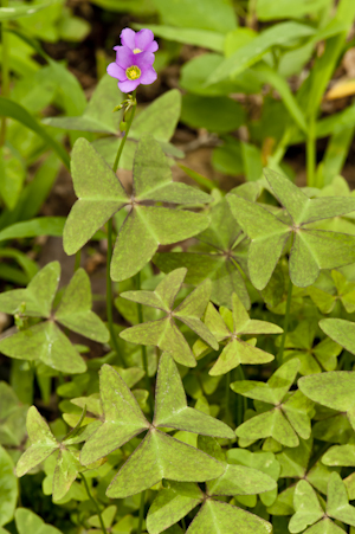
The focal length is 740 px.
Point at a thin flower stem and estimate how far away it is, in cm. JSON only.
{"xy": [109, 245], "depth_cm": 27.3}
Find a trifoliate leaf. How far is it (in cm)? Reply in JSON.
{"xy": [167, 323], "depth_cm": 25.2}
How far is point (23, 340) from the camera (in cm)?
27.1
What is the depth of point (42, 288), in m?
0.281
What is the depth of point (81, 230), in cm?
24.9
